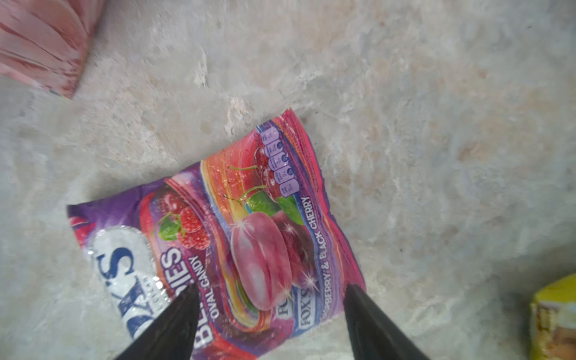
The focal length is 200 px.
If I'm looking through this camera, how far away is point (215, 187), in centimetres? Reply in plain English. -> The z-distance from the camera to point (215, 187) is 12 centimetres.
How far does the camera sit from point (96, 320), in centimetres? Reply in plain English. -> In camera coordinates, point (96, 320) has a depth of 14 centimetres.
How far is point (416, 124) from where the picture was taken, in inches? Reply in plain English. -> From the lens, point (416, 124) is about 6 inches away.
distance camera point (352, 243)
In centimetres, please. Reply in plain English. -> The distance from the camera to point (352, 243) is 15 centimetres.
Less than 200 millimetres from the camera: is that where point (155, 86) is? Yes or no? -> Yes.
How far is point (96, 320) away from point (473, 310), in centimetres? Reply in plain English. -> Measured in 3D, the distance from point (96, 320) to point (473, 310) is 29 centimetres.
